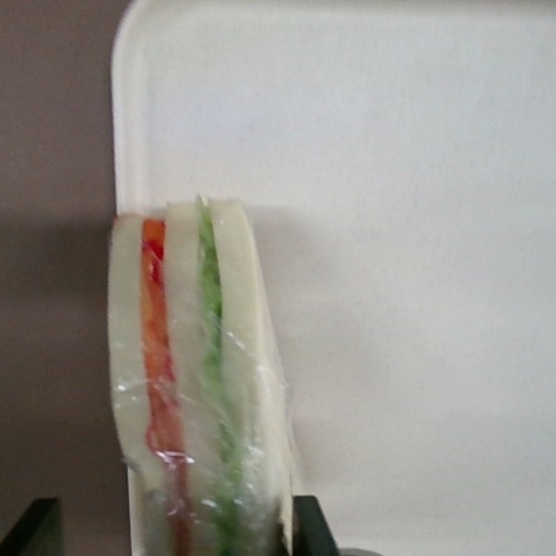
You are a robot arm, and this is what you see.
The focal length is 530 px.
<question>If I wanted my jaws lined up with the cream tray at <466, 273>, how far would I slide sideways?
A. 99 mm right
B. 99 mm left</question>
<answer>A</answer>
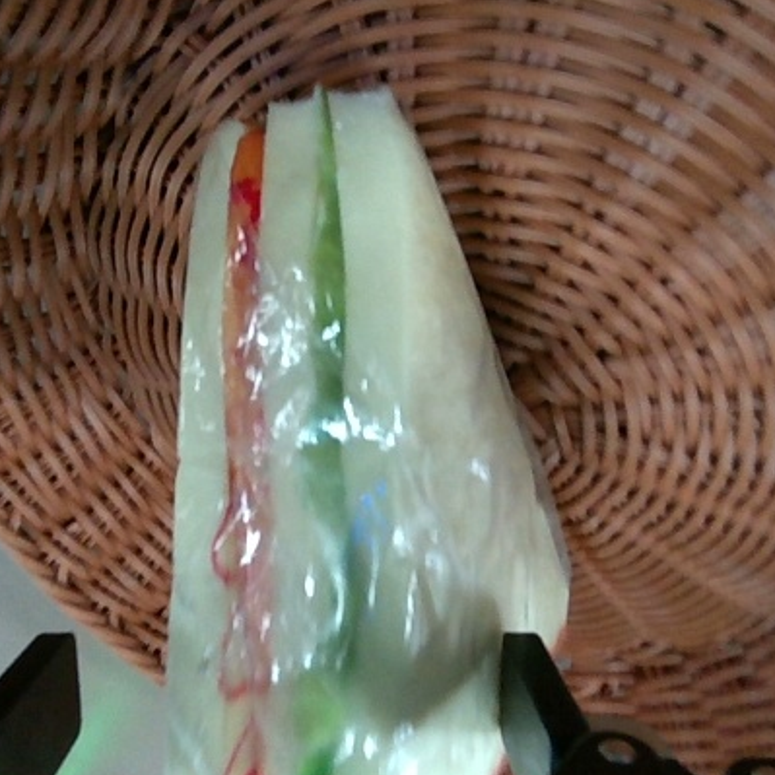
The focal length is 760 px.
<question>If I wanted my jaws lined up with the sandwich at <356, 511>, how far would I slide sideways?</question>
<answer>11 mm right</answer>
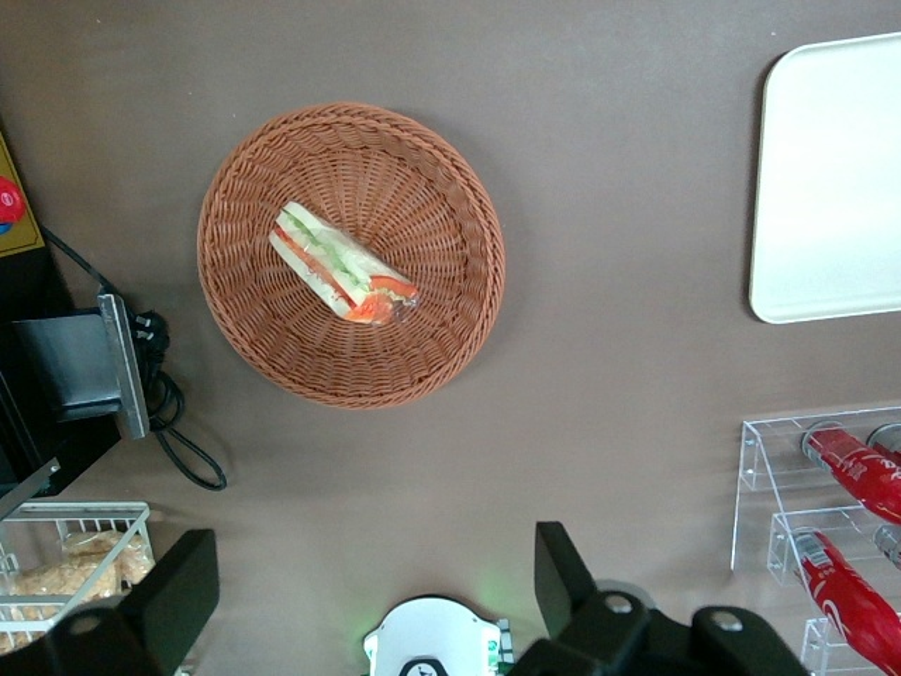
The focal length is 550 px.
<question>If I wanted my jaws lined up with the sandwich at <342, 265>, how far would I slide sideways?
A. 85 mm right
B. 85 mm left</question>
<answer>B</answer>
